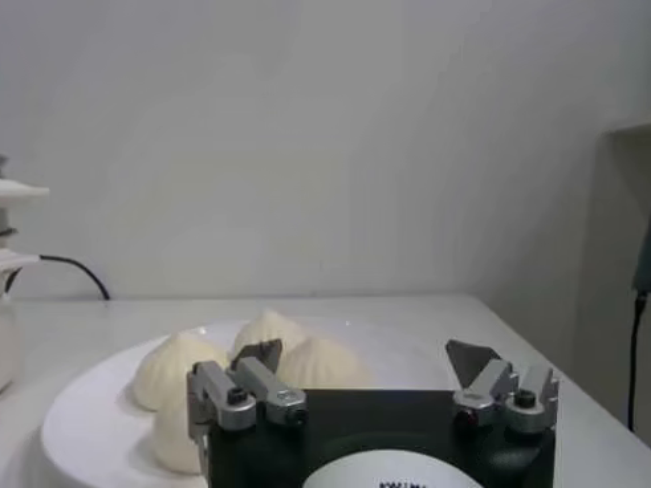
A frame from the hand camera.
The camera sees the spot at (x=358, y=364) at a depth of 0.354 metres.
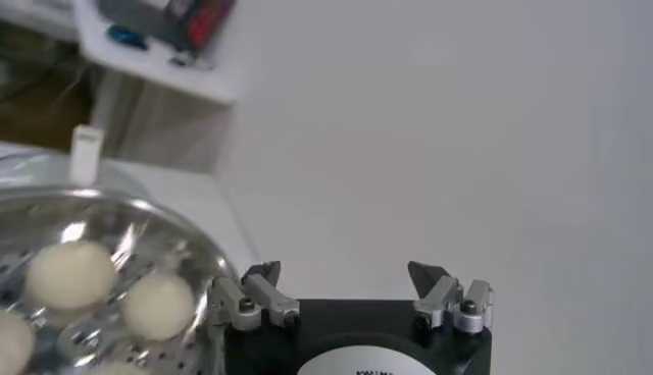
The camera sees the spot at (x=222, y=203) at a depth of 0.803 metres.
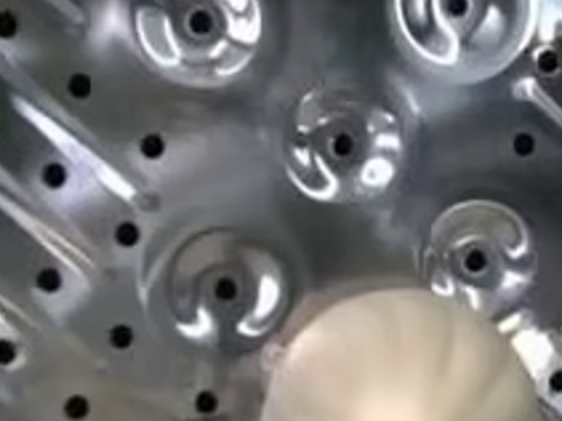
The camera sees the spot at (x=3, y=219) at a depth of 0.241 metres.
